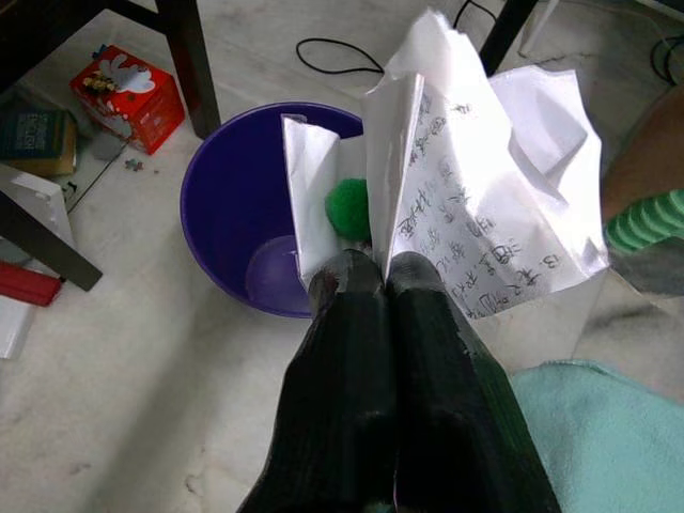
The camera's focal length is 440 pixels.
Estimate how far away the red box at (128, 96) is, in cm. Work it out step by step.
Real size ≈ 14.0 cm
Edges: (109, 128), (149, 64)
Apparent size = √((149 - 109)² + (128 - 64)²) = 75 px
Distance = focal length · real size / apparent size = 440 · 14.0 / 75 = 82.1 cm
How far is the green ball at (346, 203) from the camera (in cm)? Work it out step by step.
Real size ≈ 1.7 cm
Edges: (344, 180), (349, 239)
Apparent size = √((349 - 344)² + (239 - 180)²) = 59 px
Distance = focal length · real size / apparent size = 440 · 1.7 / 59 = 12.7 cm
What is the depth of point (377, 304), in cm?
7.1
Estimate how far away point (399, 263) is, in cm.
10.3
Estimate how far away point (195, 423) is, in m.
0.694
